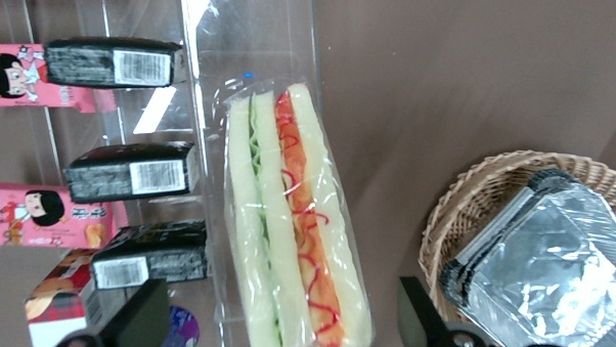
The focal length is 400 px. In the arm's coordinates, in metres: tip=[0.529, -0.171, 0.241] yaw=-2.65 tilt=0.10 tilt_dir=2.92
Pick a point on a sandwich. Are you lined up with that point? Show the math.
Sandwich: pixel (292, 237)
Going straight down, the gripper lands at: (286, 256)
Gap right in the picture: about 0.003 m
Gap up in the picture: about 0.005 m
Picture right, in the arm's axes = (cos(yaw), sin(yaw)) = (cos(-2.65), sin(-2.65)) = (-0.882, -0.472)
Picture up, in the arm's axes = (-sin(yaw), cos(yaw)) = (0.472, -0.882)
Move = gap right * picture right + gap up * picture up = 0.003 * (-0.882, -0.472) + 0.005 * (0.472, -0.882) = (0.000, -0.006) m
Target = tip + move = (0.529, -0.171) + (0.000, -0.006) = (0.529, -0.177) m
Length of the move = sqrt(0.000^2 + (-0.006)^2) = 0.006 m
Lined up (within 0.02 m)? 0.006 < 0.02, so yes
